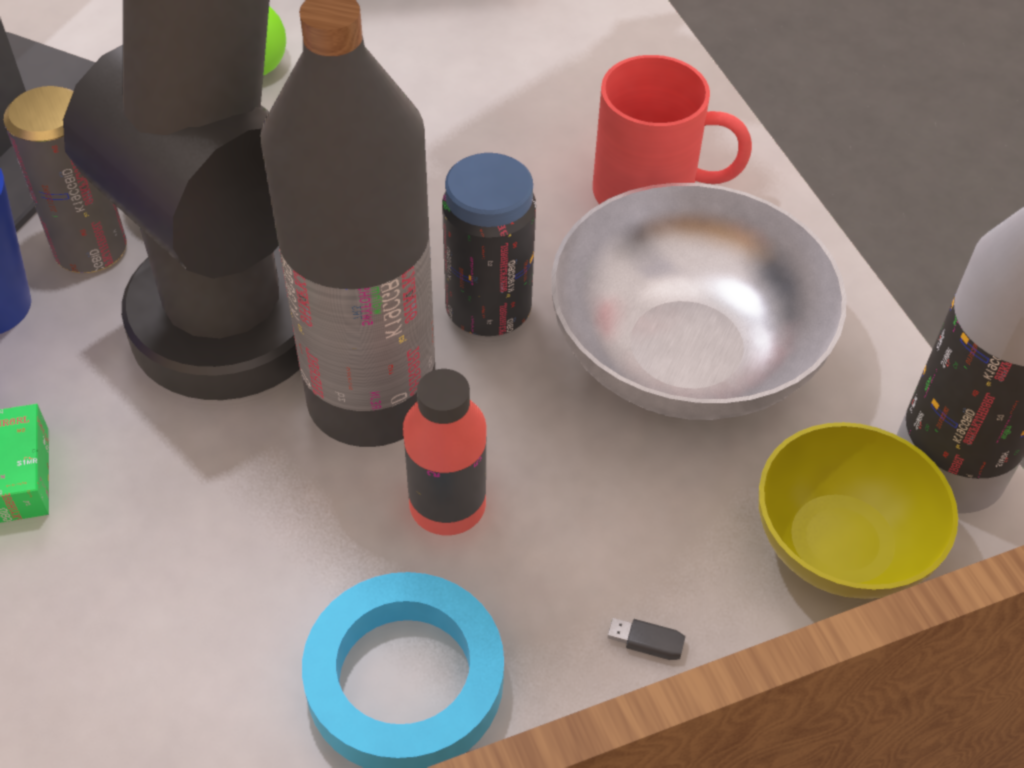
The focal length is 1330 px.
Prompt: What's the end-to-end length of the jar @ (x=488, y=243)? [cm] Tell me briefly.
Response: My estimate is 12.9 cm.

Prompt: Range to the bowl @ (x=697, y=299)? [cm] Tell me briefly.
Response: Looks like 95.3 cm.

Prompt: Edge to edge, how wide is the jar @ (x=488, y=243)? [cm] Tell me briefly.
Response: Best guess: 6.0 cm.

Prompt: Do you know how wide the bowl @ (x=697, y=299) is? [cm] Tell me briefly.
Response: Maybe 19.3 cm.

